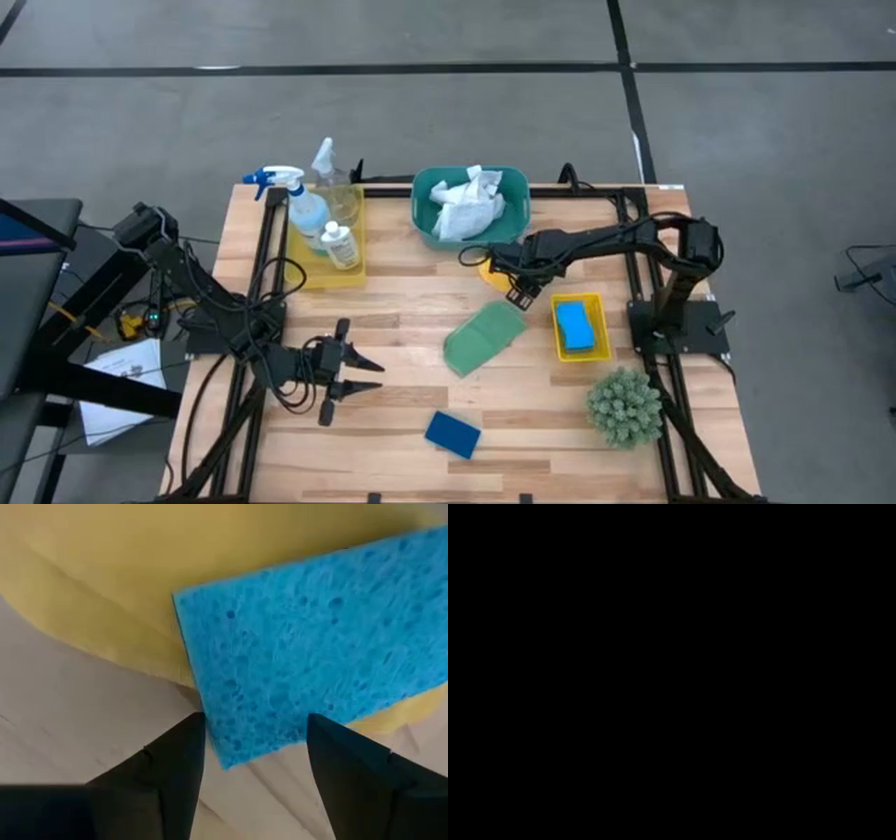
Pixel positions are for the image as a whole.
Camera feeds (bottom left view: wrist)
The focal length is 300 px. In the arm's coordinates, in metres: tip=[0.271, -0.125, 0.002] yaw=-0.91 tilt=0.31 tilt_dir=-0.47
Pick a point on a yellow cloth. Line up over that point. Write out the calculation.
Yellow cloth: pixel (118, 579)
Spot straight below the gripper: (258, 725)
Gap right in the picture ≈ -0.044 m
Gap up in the picture ≈ 0.051 m
Picture right, in the arm's axes = (cos(yaw), sin(yaw)) = (cos(-0.91), sin(-0.91)) = (0.614, -0.790)
Picture up, in the arm's axes = (-sin(yaw), cos(yaw)) = (0.790, 0.614)
Move = gap right × picture right + gap up × picture up = -0.044 × (0.614, -0.790) + 0.051 × (0.790, 0.614) = (0.013, 0.066) m
Goal = tip + move = (0.271, -0.125) + (0.013, 0.066) = (0.284, -0.059) m
Distance to move = √(0.013² + 0.066²) = 0.067 m
Lined up before the move (within 0.02 m)? 0.067 ≥ 0.02, so no
